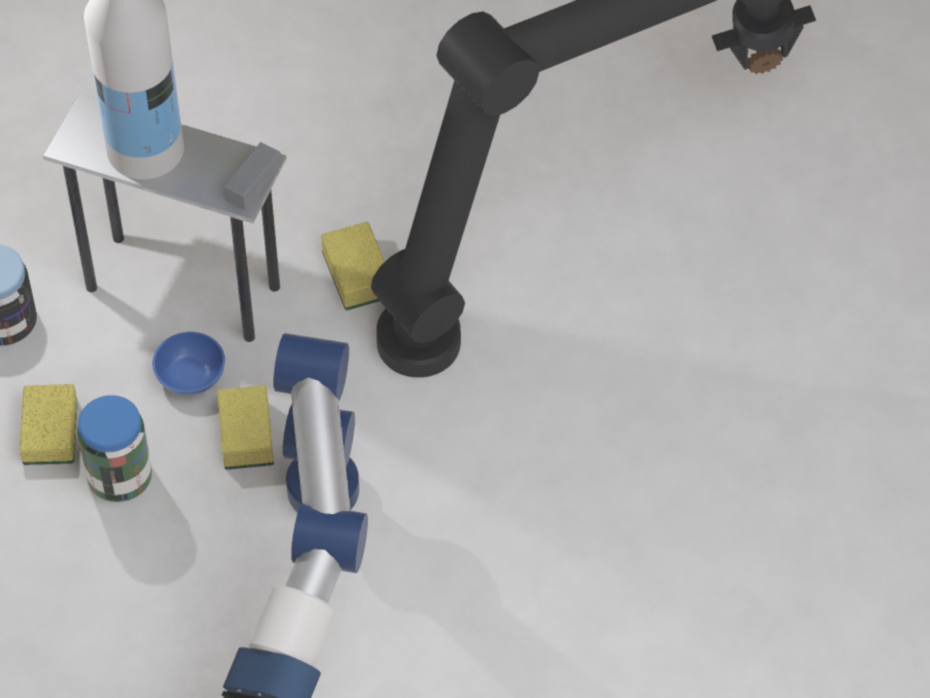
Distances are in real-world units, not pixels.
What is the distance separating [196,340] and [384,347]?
0.739 feet

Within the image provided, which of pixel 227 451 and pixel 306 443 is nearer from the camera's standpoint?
pixel 306 443

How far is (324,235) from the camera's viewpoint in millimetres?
3402

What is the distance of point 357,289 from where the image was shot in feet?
11.020

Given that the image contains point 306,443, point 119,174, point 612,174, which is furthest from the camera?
point 612,174

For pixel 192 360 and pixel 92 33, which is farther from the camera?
pixel 192 360

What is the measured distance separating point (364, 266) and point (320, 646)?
62.3 centimetres

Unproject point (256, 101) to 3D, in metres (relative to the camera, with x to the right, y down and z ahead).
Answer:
(-0.265, -0.315, 3.567)

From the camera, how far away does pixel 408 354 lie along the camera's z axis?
10.858ft

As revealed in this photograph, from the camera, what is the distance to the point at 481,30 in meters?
2.990

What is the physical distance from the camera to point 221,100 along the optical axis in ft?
11.706

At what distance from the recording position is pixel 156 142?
312.2cm

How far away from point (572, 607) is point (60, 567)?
0.582m

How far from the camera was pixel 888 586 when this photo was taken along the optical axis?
3.177 m

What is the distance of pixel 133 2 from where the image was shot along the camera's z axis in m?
2.958

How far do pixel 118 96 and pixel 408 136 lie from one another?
0.574 m

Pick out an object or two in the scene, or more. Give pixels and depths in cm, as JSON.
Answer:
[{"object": "sponge", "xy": [353, 263], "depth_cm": 337.9}, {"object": "block", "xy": [252, 175], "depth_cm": 313.9}]

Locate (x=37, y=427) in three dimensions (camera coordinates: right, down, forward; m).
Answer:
(-0.496, 0.091, 3.256)
